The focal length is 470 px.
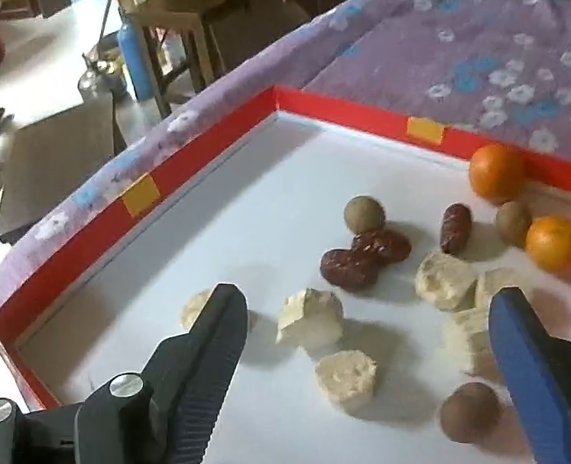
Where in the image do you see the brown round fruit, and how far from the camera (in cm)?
(470,414), 15.7 cm

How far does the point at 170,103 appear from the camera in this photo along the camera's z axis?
1750mm

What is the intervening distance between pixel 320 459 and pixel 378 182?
0.567 feet

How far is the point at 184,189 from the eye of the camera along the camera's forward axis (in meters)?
0.31

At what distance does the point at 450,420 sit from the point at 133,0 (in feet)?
7.49

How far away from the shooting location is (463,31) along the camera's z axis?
423mm

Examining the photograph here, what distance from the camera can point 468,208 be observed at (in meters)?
0.24

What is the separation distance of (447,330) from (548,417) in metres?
0.12

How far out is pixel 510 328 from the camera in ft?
0.31

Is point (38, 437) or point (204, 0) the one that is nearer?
point (38, 437)

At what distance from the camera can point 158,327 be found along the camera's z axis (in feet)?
0.77

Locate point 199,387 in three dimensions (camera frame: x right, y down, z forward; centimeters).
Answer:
(-1.8, 3.1, 8.9)

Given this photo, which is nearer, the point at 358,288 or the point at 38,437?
the point at 38,437

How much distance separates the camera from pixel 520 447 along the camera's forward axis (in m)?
0.16

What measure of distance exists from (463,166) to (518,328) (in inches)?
8.27

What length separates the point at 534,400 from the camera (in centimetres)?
7.8

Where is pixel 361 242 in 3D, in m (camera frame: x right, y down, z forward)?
(0.038, 0.005, 0.232)

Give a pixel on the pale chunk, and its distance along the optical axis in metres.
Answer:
(346, 381), 0.181 metres

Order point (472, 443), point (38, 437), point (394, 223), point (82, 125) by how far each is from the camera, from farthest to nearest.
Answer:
point (82, 125), point (394, 223), point (472, 443), point (38, 437)
